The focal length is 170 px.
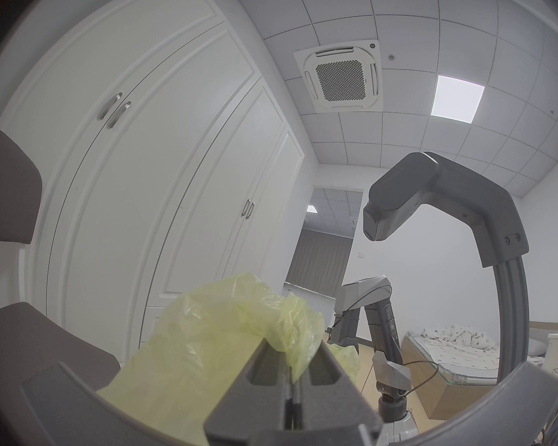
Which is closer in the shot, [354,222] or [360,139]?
[360,139]

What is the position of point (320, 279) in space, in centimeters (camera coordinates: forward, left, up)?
(488.2, -124.6, -171.2)

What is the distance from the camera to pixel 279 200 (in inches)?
50.99

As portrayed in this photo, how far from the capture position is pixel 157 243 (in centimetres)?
59.5

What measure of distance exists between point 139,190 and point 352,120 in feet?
8.253

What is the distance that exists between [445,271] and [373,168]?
2088mm

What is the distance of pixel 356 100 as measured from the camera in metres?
1.669

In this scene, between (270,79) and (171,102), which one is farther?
(270,79)

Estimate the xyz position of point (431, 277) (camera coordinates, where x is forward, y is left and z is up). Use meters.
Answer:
(1.798, -2.167, -0.756)

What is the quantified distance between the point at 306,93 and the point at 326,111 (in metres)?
0.362

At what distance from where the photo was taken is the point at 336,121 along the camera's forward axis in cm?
219.7

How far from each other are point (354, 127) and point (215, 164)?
2.246 meters

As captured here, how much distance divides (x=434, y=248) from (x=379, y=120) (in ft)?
6.571

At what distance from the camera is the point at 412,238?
210.5cm

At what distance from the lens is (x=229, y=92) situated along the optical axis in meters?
0.724

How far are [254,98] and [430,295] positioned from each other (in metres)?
2.989

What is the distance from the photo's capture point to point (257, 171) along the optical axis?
3.394 feet

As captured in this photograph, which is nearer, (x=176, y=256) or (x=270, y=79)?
(x=176, y=256)

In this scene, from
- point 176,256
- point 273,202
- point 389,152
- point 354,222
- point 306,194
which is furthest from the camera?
point 354,222

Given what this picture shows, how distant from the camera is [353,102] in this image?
170.5 cm

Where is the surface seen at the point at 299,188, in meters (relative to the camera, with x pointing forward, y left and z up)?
(2.844, -0.347, 0.583)

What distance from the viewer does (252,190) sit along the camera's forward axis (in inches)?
40.46

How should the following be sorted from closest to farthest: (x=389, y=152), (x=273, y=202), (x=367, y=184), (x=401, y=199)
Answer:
1. (x=401, y=199)
2. (x=273, y=202)
3. (x=389, y=152)
4. (x=367, y=184)
